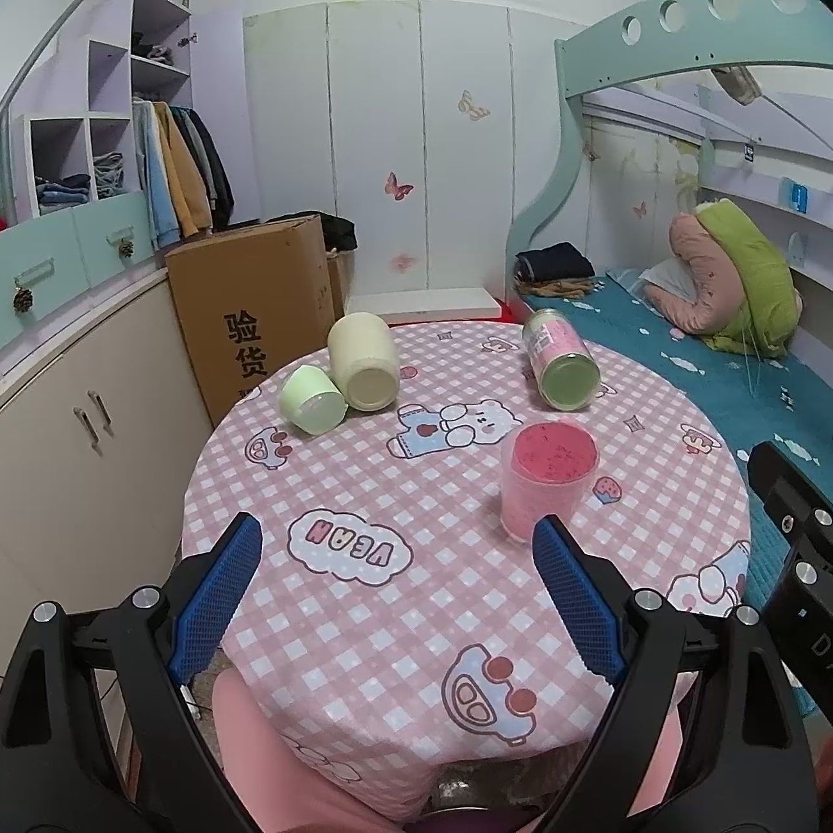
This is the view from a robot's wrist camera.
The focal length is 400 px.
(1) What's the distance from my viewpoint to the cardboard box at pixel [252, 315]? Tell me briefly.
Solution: The cardboard box at pixel [252, 315] appears at a camera distance of 109.2 centimeters.
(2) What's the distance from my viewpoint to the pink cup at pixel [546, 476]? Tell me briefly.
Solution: The pink cup at pixel [546, 476] appears at a camera distance of 23.8 centimeters.
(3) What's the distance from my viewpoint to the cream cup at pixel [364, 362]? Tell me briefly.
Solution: The cream cup at pixel [364, 362] appears at a camera distance of 38.5 centimeters.
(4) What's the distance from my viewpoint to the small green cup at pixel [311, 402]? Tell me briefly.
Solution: The small green cup at pixel [311, 402] appears at a camera distance of 36.9 centimeters.
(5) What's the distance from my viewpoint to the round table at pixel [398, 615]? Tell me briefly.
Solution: The round table at pixel [398, 615] appears at a camera distance of 22.9 centimeters.
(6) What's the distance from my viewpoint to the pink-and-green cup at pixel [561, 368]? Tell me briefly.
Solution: The pink-and-green cup at pixel [561, 368] appears at a camera distance of 37.1 centimeters.
